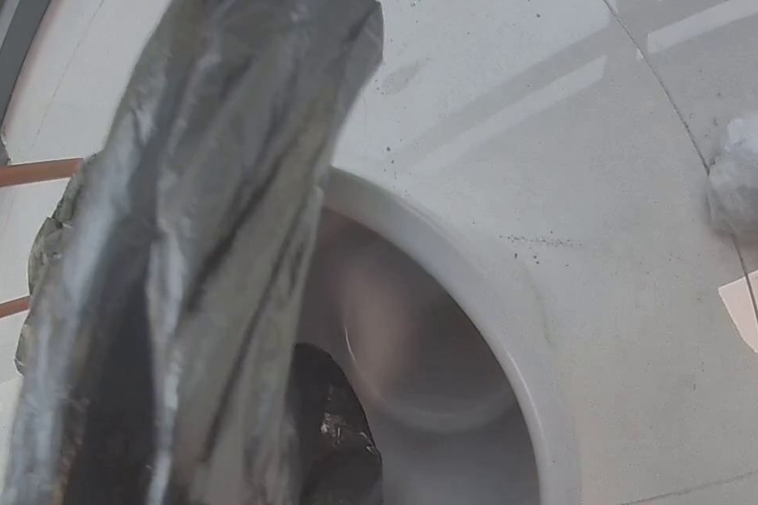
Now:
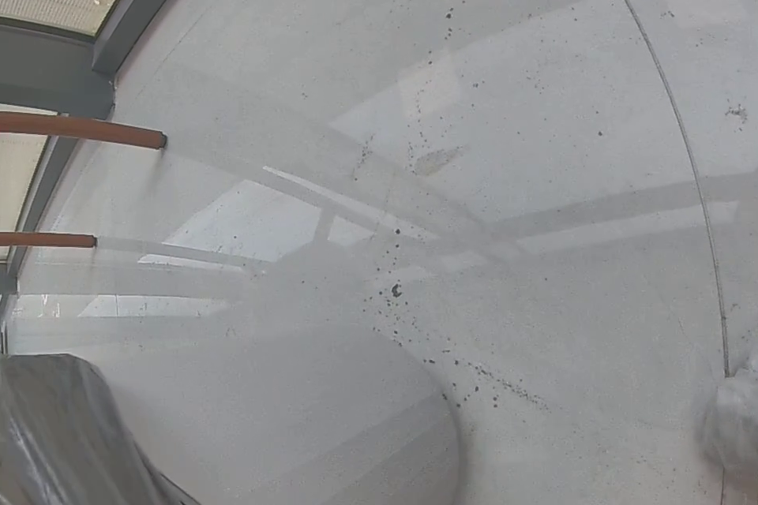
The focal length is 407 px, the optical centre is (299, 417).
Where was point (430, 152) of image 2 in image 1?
[392, 71]
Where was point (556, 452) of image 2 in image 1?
[603, 279]
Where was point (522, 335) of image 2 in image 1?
[537, 195]
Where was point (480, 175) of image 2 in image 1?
[447, 76]
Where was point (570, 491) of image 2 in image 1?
[627, 306]
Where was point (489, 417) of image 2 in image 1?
[535, 274]
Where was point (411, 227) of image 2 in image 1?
[399, 140]
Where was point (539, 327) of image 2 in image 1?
[549, 183]
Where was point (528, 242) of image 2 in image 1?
[512, 118]
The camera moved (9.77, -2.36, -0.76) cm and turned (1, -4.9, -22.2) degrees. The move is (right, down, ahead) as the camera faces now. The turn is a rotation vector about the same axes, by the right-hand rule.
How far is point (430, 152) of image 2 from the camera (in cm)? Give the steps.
In image 1: (392, 71)
Lens distortion: too large to triangulate
Depth ~ 26.4 cm
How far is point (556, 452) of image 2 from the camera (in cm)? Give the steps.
In image 1: (603, 279)
Lens distortion: too large to triangulate
Depth ~ 23.4 cm
